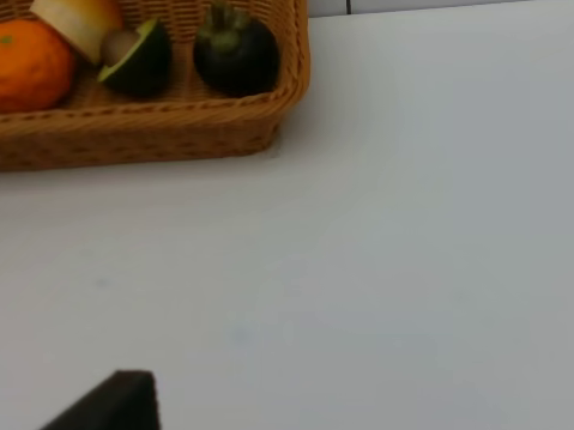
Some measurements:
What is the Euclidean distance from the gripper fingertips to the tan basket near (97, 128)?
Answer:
41.2 centimeters
